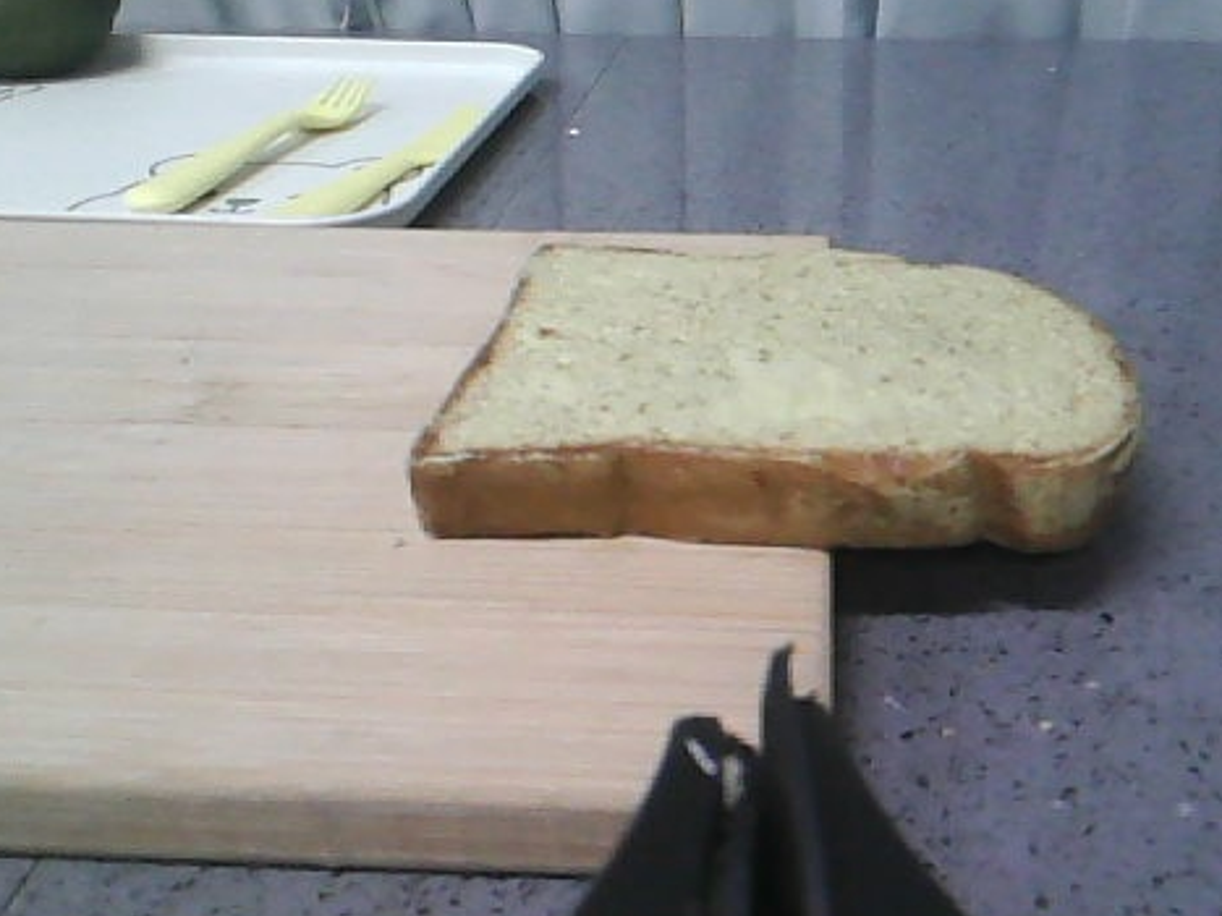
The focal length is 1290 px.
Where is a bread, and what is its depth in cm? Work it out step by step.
Pixel: (791, 396)
Endpoints: (461, 384), (1139, 407)
Span in pixels = √((1139 − 461)² + (407 − 384)²) = 678 px
True span ≈ 13.9 cm
Depth = focal length × true span ÷ span in pixels = 1290 × 13.9 ÷ 678 = 26.4 cm
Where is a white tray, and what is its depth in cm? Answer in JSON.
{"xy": [56, 119], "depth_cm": 56.4}
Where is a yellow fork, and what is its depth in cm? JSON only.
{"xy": [257, 140], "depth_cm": 50.6}
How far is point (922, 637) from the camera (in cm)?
24.9
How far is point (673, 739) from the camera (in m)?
0.11
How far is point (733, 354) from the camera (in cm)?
28.3
